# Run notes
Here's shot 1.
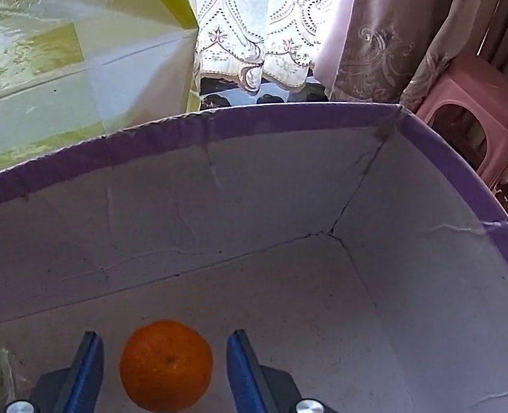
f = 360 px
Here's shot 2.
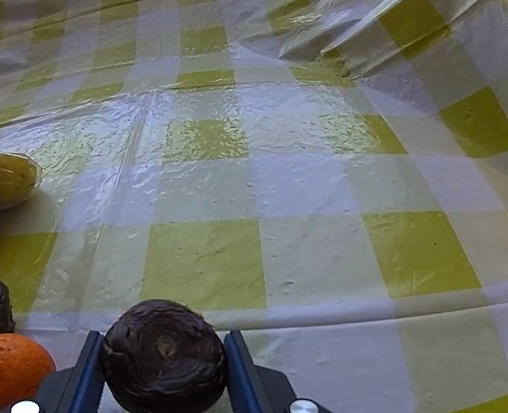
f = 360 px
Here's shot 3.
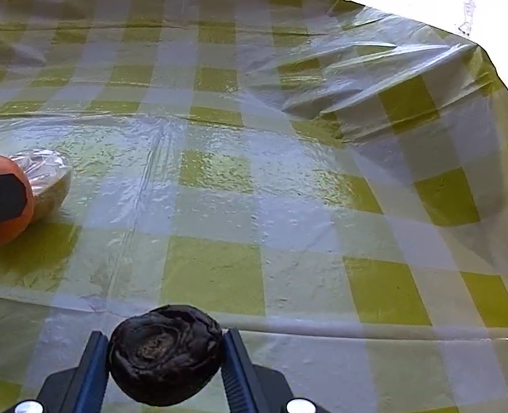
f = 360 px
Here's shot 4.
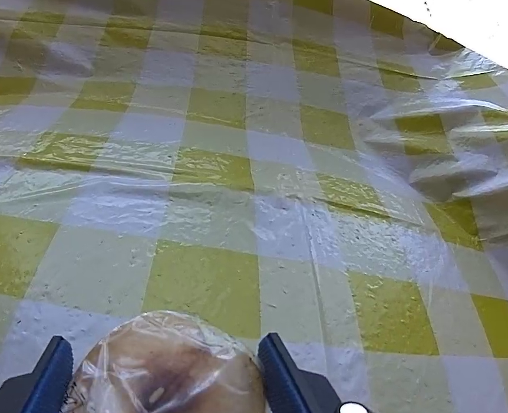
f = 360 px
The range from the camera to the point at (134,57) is 14.6 inches.
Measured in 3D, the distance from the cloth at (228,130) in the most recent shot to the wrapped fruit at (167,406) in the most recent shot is 10.5 inches.
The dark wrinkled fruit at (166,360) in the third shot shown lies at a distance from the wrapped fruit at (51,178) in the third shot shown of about 5.7 inches.
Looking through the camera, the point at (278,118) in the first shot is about 6.0 inches away.
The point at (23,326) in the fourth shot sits 5.1 inches from the camera.
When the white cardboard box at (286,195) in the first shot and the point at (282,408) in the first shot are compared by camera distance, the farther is the white cardboard box at (286,195) in the first shot.
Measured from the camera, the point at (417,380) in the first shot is 7.7 inches away.
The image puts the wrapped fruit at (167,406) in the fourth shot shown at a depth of 3.6 inches.
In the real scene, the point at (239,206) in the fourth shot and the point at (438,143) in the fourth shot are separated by 10.1 inches, point to point.
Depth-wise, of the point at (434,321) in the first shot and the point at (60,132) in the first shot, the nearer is the point at (60,132) in the first shot.
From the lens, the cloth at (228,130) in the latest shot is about 12.8 inches away.
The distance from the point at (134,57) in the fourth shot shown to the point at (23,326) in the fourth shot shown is 13.0 inches.
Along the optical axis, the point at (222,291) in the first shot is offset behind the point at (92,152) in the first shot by 3.6 inches.
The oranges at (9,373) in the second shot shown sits 3.7 inches from the camera.
